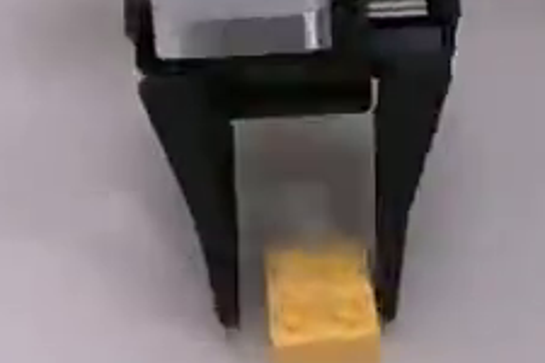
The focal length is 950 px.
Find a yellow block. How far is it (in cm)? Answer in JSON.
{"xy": [325, 327], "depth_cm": 28.4}
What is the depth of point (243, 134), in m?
0.368
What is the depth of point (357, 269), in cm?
30.1
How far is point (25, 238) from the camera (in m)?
0.336
